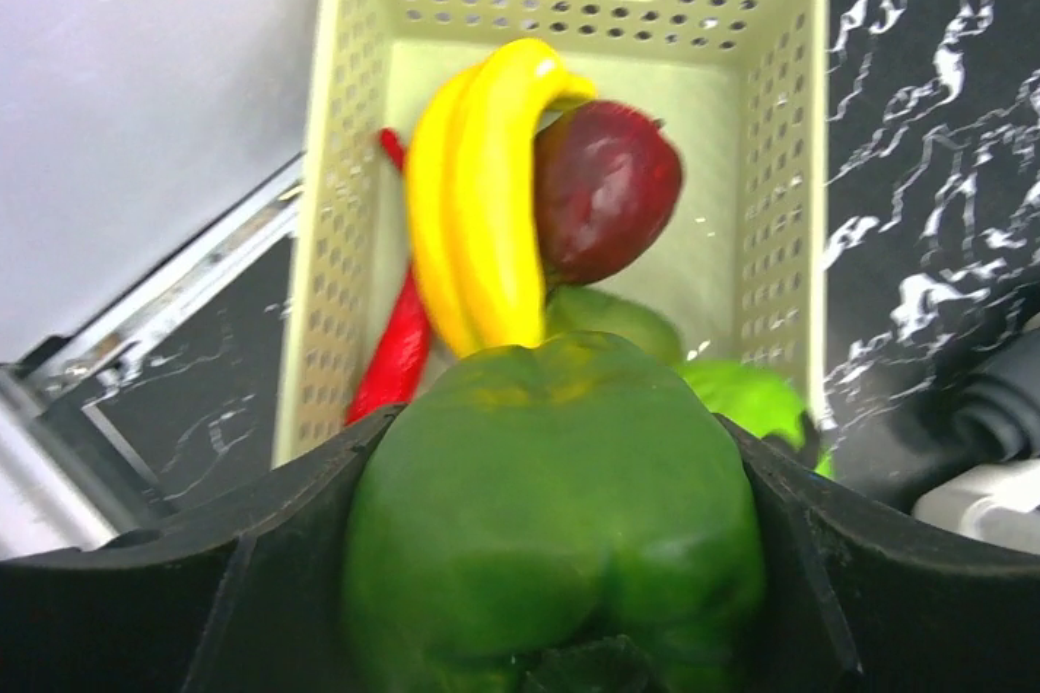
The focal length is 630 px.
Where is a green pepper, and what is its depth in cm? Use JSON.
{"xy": [555, 528], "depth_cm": 8.2}
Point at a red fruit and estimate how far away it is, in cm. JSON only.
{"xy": [607, 159], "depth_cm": 26.3}
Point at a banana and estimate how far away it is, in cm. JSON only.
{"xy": [525, 80], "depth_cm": 26.8}
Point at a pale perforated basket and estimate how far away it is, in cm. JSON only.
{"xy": [705, 57], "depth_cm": 33.8}
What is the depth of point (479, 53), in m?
0.34
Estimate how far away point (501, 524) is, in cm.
8.3
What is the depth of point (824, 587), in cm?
8.0
